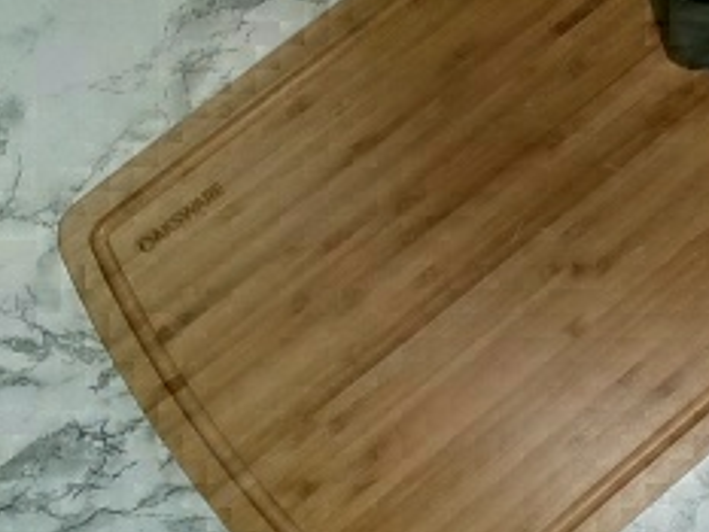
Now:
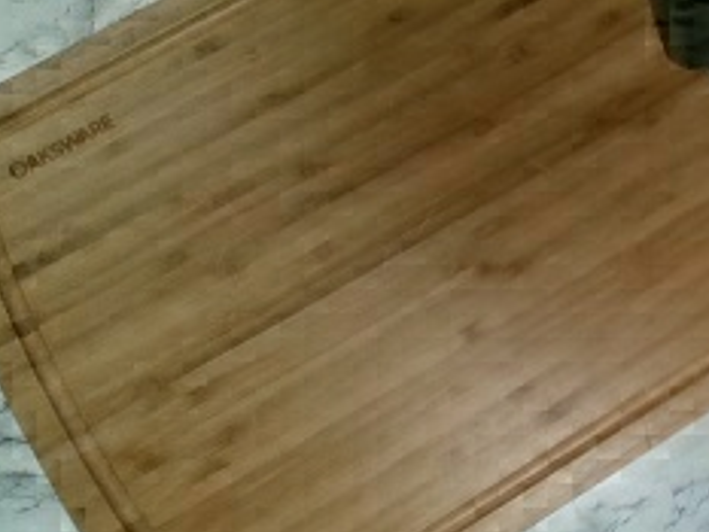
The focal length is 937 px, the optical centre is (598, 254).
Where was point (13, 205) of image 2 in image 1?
[147, 276]
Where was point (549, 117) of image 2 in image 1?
[614, 118]
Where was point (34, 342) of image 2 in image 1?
[186, 396]
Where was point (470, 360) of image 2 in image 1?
[578, 354]
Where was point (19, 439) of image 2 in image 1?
[187, 486]
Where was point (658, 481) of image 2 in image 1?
out of view
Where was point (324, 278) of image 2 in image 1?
[434, 299]
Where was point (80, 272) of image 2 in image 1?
[218, 327]
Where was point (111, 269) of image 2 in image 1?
[244, 320]
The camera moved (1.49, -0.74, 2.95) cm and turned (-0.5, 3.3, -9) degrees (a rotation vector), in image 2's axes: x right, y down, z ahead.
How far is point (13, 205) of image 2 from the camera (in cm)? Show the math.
Match in image 1: (147, 276)
Lens distortion: small
Without the rotation = (147, 276) rotated by (0.5, -3.3, 9) degrees = (82, 191)
Shift in x = 82 − 13 = 69 px
Pixels from centre = 82 − 598 = -516 px
Depth = (focal length × move right − pixels from centre × move ahead) ÷ shift = (937 × 1.49 − (-516) × 2.95) ÷ 69 = (1396.13 − (-1522.2)) ÷ 69 = 2918.33 ÷ 69 = 42.3 cm
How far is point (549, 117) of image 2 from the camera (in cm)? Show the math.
Match in image 1: (614, 118)
Lens distortion: small
Without the rotation = (614, 118) rotated by (0.5, -3.3, 9) degrees = (582, 110)
Shift in x = 582 − 549 = 33 px
Pixels from centre = 582 − 598 = -16 px
Depth = (focal length × move right − pixels from centre × move ahead) ÷ shift = (937 × 1.49 − (-16) × 2.95) ÷ 33 = (1396.13 − (-47.2)) ÷ 33 = 1443.33 ÷ 33 = 43.7 cm
